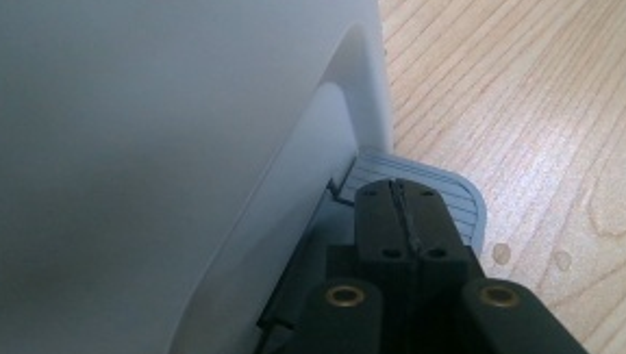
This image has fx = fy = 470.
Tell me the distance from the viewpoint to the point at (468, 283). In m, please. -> 0.07 metres or so.
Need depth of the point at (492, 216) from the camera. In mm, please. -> Roughly 139 millimetres.
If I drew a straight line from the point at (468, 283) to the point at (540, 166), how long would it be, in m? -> approx 0.09 metres
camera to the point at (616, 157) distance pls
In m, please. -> It's roughly 0.14 metres from the lens.
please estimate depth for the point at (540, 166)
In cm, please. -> Looks like 14 centimetres.
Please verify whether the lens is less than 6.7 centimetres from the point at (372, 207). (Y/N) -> N
